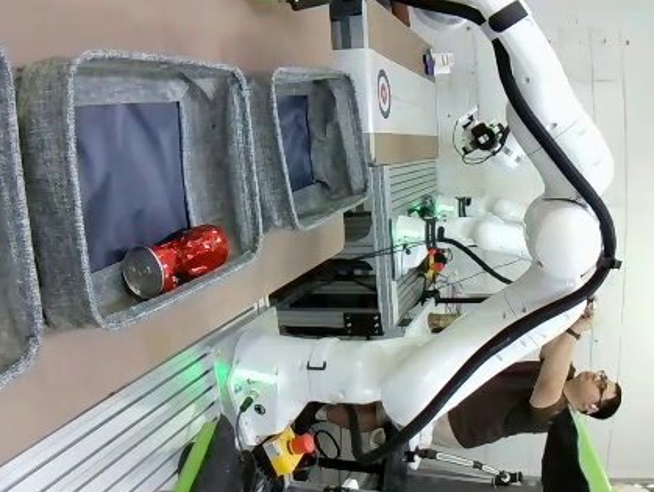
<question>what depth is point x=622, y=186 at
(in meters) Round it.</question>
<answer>Roughly 3.06 m from the viewpoint.</answer>
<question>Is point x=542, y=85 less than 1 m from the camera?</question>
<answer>Yes.</answer>
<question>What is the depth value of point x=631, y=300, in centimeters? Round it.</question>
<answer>Roughly 316 cm.</answer>
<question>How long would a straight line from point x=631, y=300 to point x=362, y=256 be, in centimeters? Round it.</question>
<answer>roughly 211 cm</answer>
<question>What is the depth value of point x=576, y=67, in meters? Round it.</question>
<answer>It's about 3.03 m away.</answer>
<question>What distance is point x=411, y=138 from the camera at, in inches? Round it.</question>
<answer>Around 92 in.</answer>
